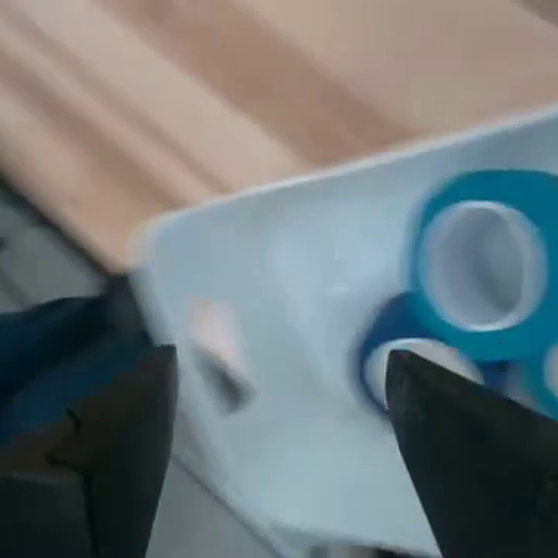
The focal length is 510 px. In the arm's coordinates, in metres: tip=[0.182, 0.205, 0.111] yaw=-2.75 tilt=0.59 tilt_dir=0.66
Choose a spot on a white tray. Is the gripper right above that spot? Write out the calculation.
White tray: at (289, 250)
Going straight down, the gripper lands at: (408, 226)
Gap right in the image ≈ -0.059 m
Gap up in the image ≈ -0.035 m
Image right, in the arm's axes = (cos(yaw), sin(yaw)) = (cos(-2.75), sin(-2.75)) = (-0.924, -0.382)
Image up, in the arm's axes = (-sin(yaw), cos(yaw)) = (0.382, -0.924)
Move = gap right × image right + gap up × image up = -0.059 × (-0.924, -0.382) + (-0.035) × (0.382, -0.924) = (0.041, 0.055) m
Target = tip + move = (0.182, 0.205) + (0.041, 0.055) = (0.223, 0.260) m
Length of the move = √(0.041² + 0.055²) = 0.069 m
Lined up (within 0.02 m)? 0.069 ≥ 0.02, so no
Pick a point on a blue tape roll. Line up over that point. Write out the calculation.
Blue tape roll: at (526, 200)
Going straight down, the gripper lands at: (408, 226)
Gap right in the image ≈ 0.033 m
Gap up in the image ≈ 0.018 m
Image right, in the arm's axes = (cos(yaw), sin(yaw)) = (cos(-2.75), sin(-2.75)) = (-0.924, -0.382)
Image up, in the arm's axes = (-sin(yaw), cos(yaw)) = (0.382, -0.924)
Move = gap right × image right + gap up × image up = 0.033 × (-0.924, -0.382) + 0.018 × (0.382, -0.924) = (-0.024, -0.029) m
Target = tip + move = (0.182, 0.205) + (-0.024, -0.029) = (0.158, 0.176) m
Length of the move = √((-0.024)² + (-0.029)²) = 0.038 m
Lined up to begin with (within 0.02 m)? 0.038 ≥ 0.02, so no
